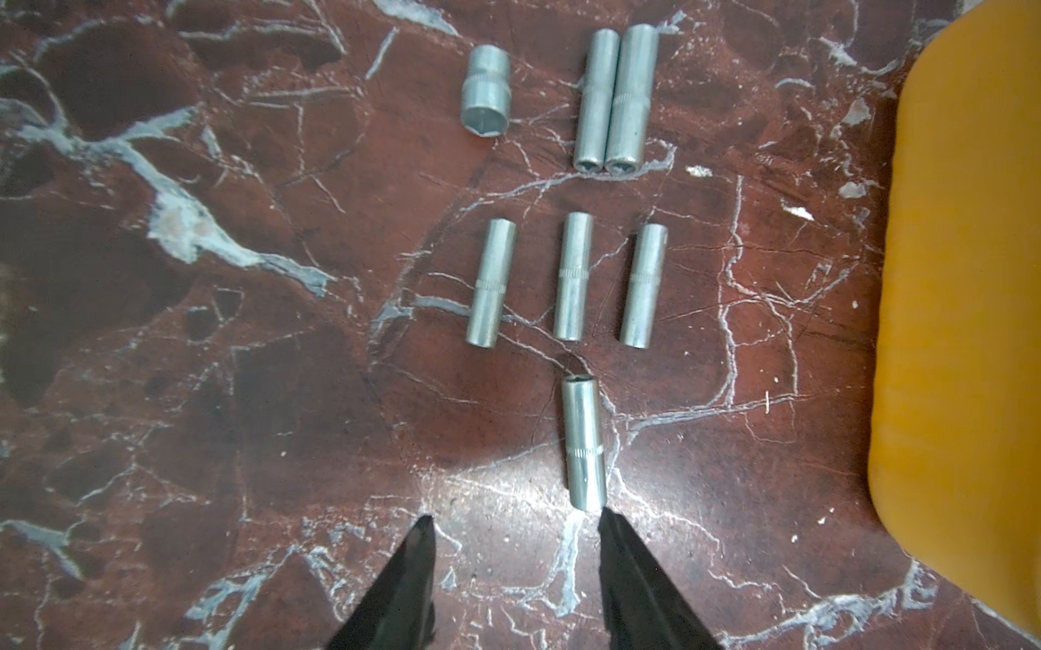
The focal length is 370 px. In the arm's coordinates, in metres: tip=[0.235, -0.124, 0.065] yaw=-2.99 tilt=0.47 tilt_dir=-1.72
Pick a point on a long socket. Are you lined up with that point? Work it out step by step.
Long socket: pixel (652, 238)
Going straight down, the gripper lands at: (500, 452)
Offset right in the picture ≈ 0.059 m
Offset up in the picture ≈ 0.080 m
Picture right, in the arm's axes = (cos(yaw), sin(yaw)) = (cos(-2.99), sin(-2.99)) = (-0.989, -0.151)
Picture up, in the arm's axes = (-sin(yaw), cos(yaw)) = (0.151, -0.989)
Move = offset right × picture right + offset up × picture up = 0.059 × (-0.989, -0.151) + 0.080 × (0.151, -0.989) = (-0.046, -0.088) m
Target = tip + move = (0.235, -0.124) + (-0.046, -0.088) = (0.189, -0.212) m
Distance to move = √((-0.046)² + (-0.088)²) = 0.099 m
Lined up (within 0.02 m)? 0.099 ≥ 0.02, so no
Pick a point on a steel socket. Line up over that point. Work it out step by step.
Steel socket: pixel (637, 57)
Going straight down, the gripper lands at: (500, 452)
Offset right in the picture ≈ 0.051 m
Offset up in the picture ≈ 0.143 m
Picture right, in the arm's axes = (cos(yaw), sin(yaw)) = (cos(-2.99), sin(-2.99)) = (-0.989, -0.151)
Picture up, in the arm's axes = (-sin(yaw), cos(yaw)) = (0.151, -0.989)
Move = offset right × picture right + offset up × picture up = 0.051 × (-0.989, -0.151) + 0.143 × (0.151, -0.989) = (-0.029, -0.149) m
Target = tip + move = (0.235, -0.124) + (-0.029, -0.149) = (0.206, -0.273) m
Distance to move = √((-0.029)² + (-0.149)²) = 0.152 m
Already lined up (within 0.02 m)? 0.152 ≥ 0.02, so no
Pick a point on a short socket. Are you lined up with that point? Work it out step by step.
Short socket: pixel (486, 86)
Going straight down, the gripper lands at: (500, 452)
Offset right in the picture ≈ -0.006 m
Offset up in the picture ≈ 0.127 m
Picture right, in the arm's axes = (cos(yaw), sin(yaw)) = (cos(-2.99), sin(-2.99)) = (-0.989, -0.151)
Picture up, in the arm's axes = (-sin(yaw), cos(yaw)) = (0.151, -0.989)
Move = offset right × picture right + offset up × picture up = -0.006 × (-0.989, -0.151) + 0.127 × (0.151, -0.989) = (0.025, -0.125) m
Target = tip + move = (0.235, -0.124) + (0.025, -0.125) = (0.260, -0.249) m
Distance to move = √(0.025² + (-0.125)²) = 0.127 m
Lined up (within 0.02 m)? 0.127 ≥ 0.02, so no
